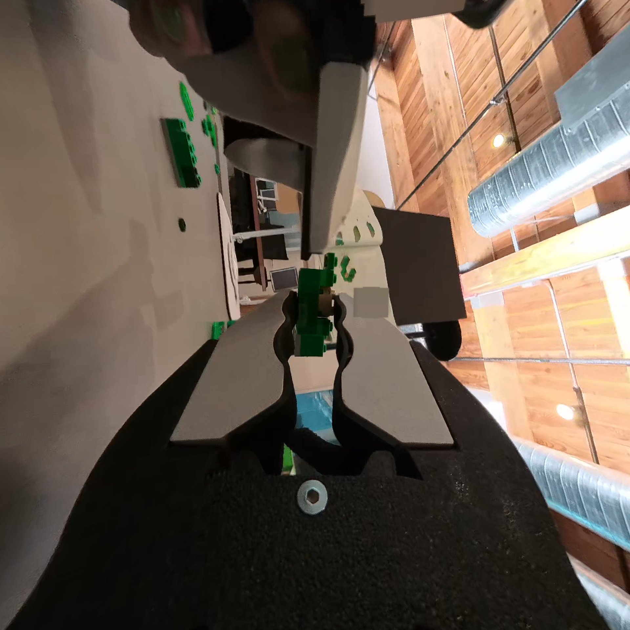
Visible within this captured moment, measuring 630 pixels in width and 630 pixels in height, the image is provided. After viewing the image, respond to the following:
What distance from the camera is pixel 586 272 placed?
2268 mm

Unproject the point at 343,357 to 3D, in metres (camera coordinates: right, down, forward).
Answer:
(0.011, 0.017, 0.102)

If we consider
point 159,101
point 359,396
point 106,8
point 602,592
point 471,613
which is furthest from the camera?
point 602,592

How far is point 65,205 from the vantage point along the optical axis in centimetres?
9.0

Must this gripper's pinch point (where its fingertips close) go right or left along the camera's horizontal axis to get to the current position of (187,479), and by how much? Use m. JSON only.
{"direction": "left", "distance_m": 0.027}

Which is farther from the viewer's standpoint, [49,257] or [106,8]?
[106,8]

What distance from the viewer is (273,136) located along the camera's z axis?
15.0 cm

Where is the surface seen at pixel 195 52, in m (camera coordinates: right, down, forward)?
(-0.040, -0.089, 0.089)

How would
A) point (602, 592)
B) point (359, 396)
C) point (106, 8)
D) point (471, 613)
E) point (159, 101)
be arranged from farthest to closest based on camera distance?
point (602, 592), point (159, 101), point (106, 8), point (359, 396), point (471, 613)

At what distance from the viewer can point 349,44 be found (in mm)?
77

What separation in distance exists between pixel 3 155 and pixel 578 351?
11.189 feet

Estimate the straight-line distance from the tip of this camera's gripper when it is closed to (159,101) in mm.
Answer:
200

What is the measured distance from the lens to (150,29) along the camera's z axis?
10.3 cm

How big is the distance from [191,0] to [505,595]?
17.3 cm

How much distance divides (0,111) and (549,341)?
353.1cm

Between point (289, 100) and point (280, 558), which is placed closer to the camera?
point (280, 558)

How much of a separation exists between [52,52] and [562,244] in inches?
104.90

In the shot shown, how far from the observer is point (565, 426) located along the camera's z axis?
2.569 metres

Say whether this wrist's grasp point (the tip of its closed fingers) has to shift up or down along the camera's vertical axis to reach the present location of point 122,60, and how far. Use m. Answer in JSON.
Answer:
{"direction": "up", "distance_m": 0.130}

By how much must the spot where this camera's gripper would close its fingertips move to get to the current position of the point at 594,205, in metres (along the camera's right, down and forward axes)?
(1.961, -0.756, 1.712)

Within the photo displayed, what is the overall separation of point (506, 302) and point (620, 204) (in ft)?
4.487

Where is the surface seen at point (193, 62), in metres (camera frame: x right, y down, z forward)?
(-0.040, -0.083, 0.086)

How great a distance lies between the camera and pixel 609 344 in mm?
2178

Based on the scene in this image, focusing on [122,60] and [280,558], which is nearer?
[280,558]

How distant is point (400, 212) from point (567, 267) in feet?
6.910

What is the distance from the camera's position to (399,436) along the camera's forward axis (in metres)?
0.064

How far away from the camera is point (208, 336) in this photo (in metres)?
0.280
